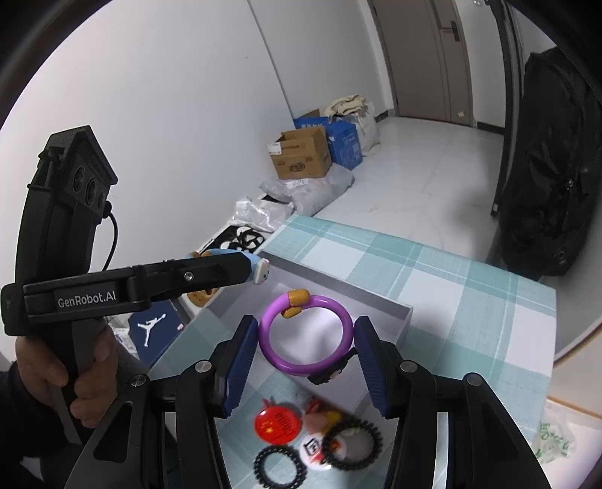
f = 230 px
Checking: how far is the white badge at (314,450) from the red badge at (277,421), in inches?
It comes to 1.7 in.
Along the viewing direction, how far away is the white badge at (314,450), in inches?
It's roughly 6.1 in from the lens.
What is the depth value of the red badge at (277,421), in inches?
6.7 in, roughly.
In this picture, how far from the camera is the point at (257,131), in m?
Somewhere near 1.060 m.
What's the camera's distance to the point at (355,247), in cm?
Its depth is about 32.0 cm.
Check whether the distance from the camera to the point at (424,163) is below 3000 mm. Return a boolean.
true
